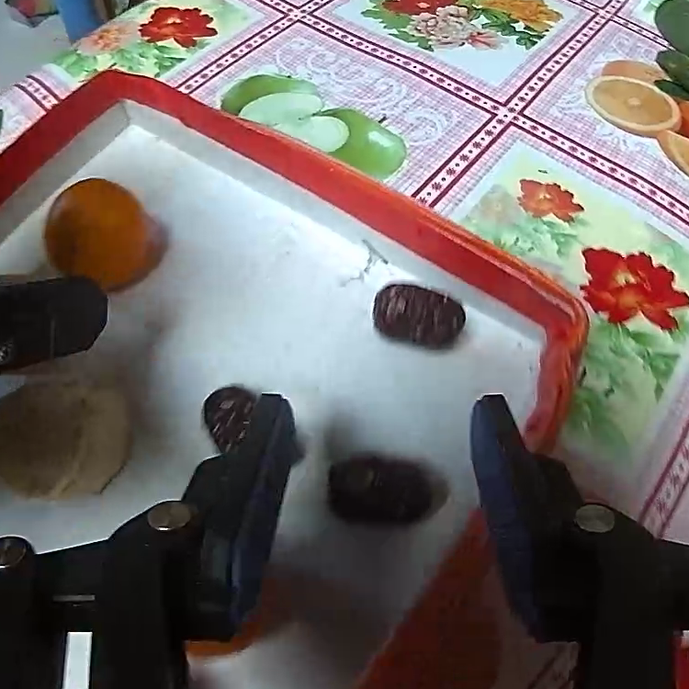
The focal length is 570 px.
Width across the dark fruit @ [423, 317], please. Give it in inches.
0.6

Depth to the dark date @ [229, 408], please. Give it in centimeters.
13.9

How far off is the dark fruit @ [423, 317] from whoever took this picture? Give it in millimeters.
160

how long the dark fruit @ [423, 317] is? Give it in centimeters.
2.6

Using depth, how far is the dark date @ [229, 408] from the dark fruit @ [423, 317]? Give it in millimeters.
59

